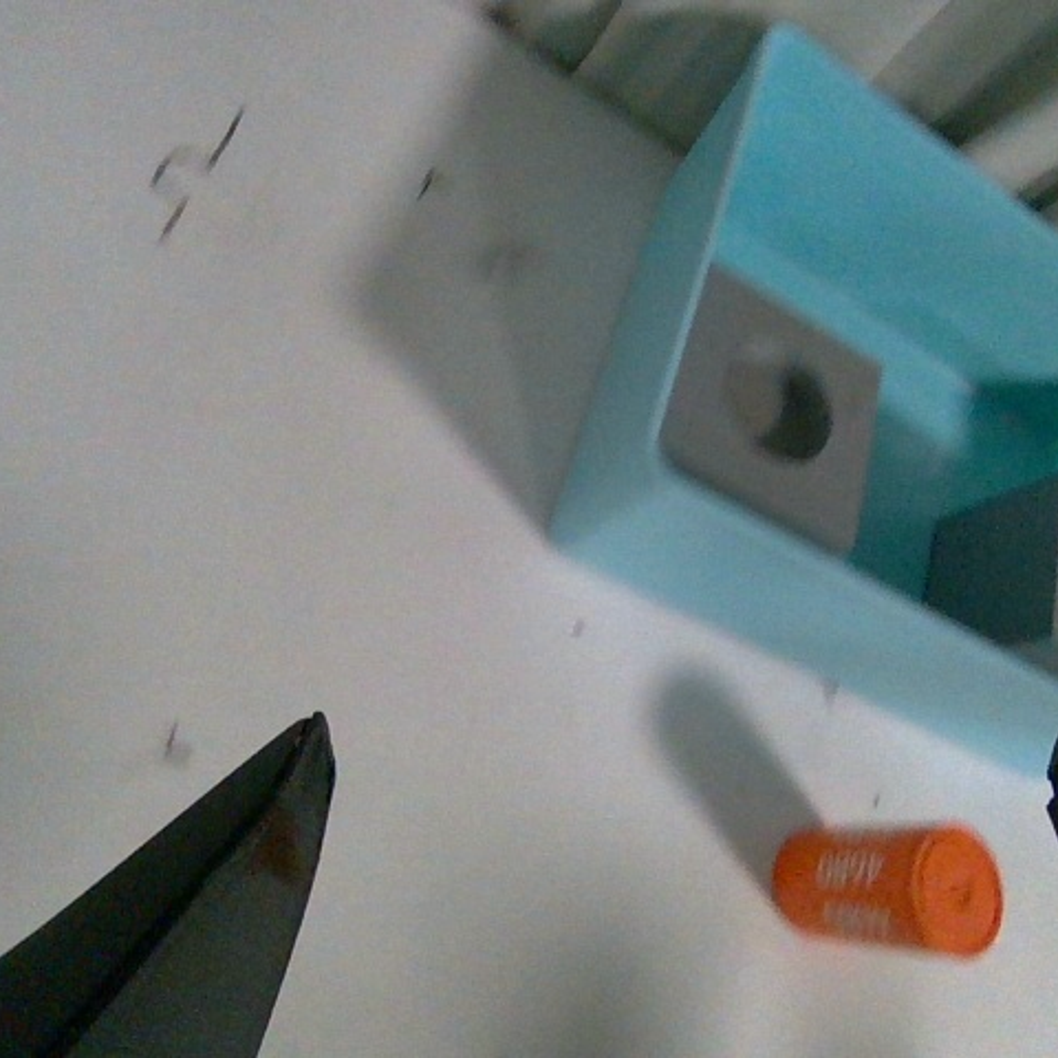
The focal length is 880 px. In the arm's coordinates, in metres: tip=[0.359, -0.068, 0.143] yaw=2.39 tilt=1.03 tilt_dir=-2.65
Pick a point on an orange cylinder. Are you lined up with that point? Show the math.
Orange cylinder: pixel (920, 887)
Where the gripper would land if lowered vertically: (270, 854)
Error right in the image: about 0.199 m
Error up in the image: about -0.006 m
Image right, in the arm's axes = (cos(yaw), sin(yaw)) = (cos(2.39), sin(2.39)) = (-0.731, 0.683)
Image up, in the arm's axes = (-sin(yaw), cos(yaw)) = (-0.683, -0.731)
Move = error right * image right + error up * image up = 0.199 * (-0.731, 0.683) + (-0.006) * (-0.683, -0.731) = (-0.141, 0.140) m
Goal = tip + move = (0.359, -0.068) + (-0.141, 0.140) = (0.218, 0.072) m
Distance to move = sqrt((-0.141)^2 + 0.140^2) = 0.199 m
Lined up (within 0.02 m)? 0.199 >= 0.02, so no
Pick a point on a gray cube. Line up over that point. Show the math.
Gray cube: pixel (1048, 567)
Where the gripper would land if lowered vertically: (270, 854)
Error right in the image: about 0.289 m
Error up in the image: about 0.127 m
Image right, in the arm's axes = (cos(yaw), sin(yaw)) = (cos(2.39), sin(2.39)) = (-0.731, 0.683)
Image up, in the arm's axes = (-sin(yaw), cos(yaw)) = (-0.683, -0.731)
Move = error right * image right + error up * image up = 0.289 * (-0.731, 0.683) + 0.127 * (-0.683, -0.731) = (-0.298, 0.105) m
Goal = tip + move = (0.359, -0.068) + (-0.298, 0.105) = (0.061, 0.037) m
Distance to move = sqrt((-0.298)^2 + 0.105^2) = 0.316 m
Lined up before moving (within 0.02 m)? 0.316 >= 0.02, so no
